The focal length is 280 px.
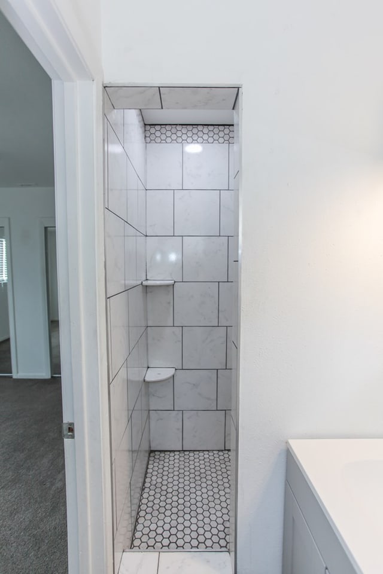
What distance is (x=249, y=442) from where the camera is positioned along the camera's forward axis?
100cm

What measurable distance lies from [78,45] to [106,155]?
287mm

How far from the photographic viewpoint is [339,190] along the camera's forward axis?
954 mm

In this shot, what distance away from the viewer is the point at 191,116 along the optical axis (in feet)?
5.74

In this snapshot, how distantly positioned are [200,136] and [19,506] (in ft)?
8.36

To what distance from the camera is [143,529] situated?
55.4 inches

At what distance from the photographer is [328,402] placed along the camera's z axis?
3.30ft

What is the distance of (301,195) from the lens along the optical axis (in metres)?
0.95

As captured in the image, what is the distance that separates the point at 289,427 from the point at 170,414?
1.19 meters

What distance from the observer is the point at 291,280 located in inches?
38.1

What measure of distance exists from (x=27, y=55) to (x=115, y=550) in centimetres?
199

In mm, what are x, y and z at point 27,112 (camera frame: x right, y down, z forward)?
(-977, -1037, 1652)

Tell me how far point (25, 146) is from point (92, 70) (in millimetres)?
1779

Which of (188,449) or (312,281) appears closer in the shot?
(312,281)

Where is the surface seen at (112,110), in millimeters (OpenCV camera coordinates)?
(-295, -663, 1042)

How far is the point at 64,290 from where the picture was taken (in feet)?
2.78

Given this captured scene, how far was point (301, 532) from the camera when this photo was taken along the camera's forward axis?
0.86m

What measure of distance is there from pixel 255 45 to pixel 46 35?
0.65m

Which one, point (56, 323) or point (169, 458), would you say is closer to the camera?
point (169, 458)

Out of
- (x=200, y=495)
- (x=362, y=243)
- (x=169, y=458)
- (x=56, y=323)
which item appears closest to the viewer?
(x=362, y=243)

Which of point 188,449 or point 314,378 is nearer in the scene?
point 314,378

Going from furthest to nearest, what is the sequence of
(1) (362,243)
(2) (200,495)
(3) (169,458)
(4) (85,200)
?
(3) (169,458), (2) (200,495), (1) (362,243), (4) (85,200)

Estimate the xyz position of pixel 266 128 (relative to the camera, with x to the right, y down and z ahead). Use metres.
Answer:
(0.25, -0.53, 0.93)
